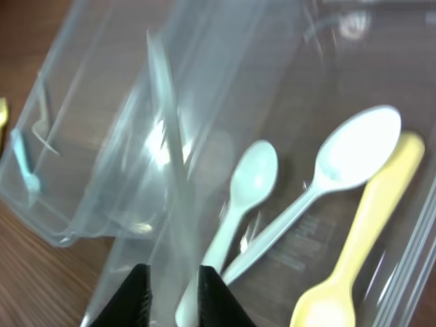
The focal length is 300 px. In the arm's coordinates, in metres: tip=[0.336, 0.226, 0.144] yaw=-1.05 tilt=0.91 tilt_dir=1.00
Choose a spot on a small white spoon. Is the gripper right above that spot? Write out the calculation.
Small white spoon: pixel (249, 183)
Going straight down, the gripper lands at: (279, 279)
Error right in the image ~ -0.015 m
Error up in the image ~ 0.073 m
Image right, in the arm's axes = (cos(yaw), sin(yaw)) = (cos(-1.05), sin(-1.05)) = (0.498, -0.867)
Image up, in the arm's axes = (-sin(yaw), cos(yaw)) = (0.867, 0.498)
Move = error right * image right + error up * image up = -0.015 * (0.498, -0.867) + 0.073 * (0.867, 0.498) = (0.056, 0.049) m
Goal = tip + move = (0.336, 0.226) + (0.056, 0.049) = (0.392, 0.275) m
Distance to move = sqrt(0.056**2 + 0.049**2) = 0.074 m
Lined up (within 0.02 m)? 0.074 >= 0.02, so no
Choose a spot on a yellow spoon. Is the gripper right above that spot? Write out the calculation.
Yellow spoon: pixel (368, 230)
Going straight down, the gripper lands at: (279, 279)
Error right in the image ~ 0.059 m
Error up in the image ~ 0.029 m
Image right, in the arm's axes = (cos(yaw), sin(yaw)) = (cos(-1.05), sin(-1.05)) = (0.498, -0.867)
Image up, in the arm's axes = (-sin(yaw), cos(yaw)) = (0.867, 0.498)
Move = error right * image right + error up * image up = 0.059 * (0.498, -0.867) + 0.029 * (0.867, 0.498) = (0.055, -0.037) m
Goal = tip + move = (0.336, 0.226) + (0.055, -0.037) = (0.391, 0.189) m
Distance to move = sqrt(0.055**2 + (-0.037)**2) = 0.066 m
Lined up (within 0.02 m)? 0.066 >= 0.02, so no
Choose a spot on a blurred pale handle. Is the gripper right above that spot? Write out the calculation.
Blurred pale handle: pixel (162, 112)
Going straight down, the gripper lands at: (279, 279)
Error right in the image ~ -0.102 m
Error up in the image ~ 0.164 m
Image right, in the arm's axes = (cos(yaw), sin(yaw)) = (cos(-1.05), sin(-1.05)) = (0.498, -0.867)
Image up, in the arm's axes = (-sin(yaw), cos(yaw)) = (0.867, 0.498)
Move = error right * image right + error up * image up = -0.102 * (0.498, -0.867) + 0.164 * (0.867, 0.498) = (0.091, 0.170) m
Goal = tip + move = (0.336, 0.226) + (0.091, 0.170) = (0.427, 0.396) m
Distance to move = sqrt(0.091**2 + 0.170**2) = 0.193 m
Lined up (within 0.02 m)? 0.193 >= 0.02, so no
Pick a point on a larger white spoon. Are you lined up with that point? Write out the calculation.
Larger white spoon: pixel (355, 145)
Going straight down, the gripper lands at: (279, 279)
Error right in the image ~ 0.062 m
Error up in the image ~ 0.083 m
Image right, in the arm's axes = (cos(yaw), sin(yaw)) = (cos(-1.05), sin(-1.05)) = (0.498, -0.867)
Image up, in the arm's axes = (-sin(yaw), cos(yaw)) = (0.867, 0.498)
Move = error right * image right + error up * image up = 0.062 * (0.498, -0.867) + 0.083 * (0.867, 0.498) = (0.103, -0.012) m
Goal = tip + move = (0.336, 0.226) + (0.103, -0.012) = (0.439, 0.214) m
Distance to move = sqrt(0.103**2 + (-0.012)**2) = 0.104 m
Lined up (within 0.02 m)? 0.104 >= 0.02, so no
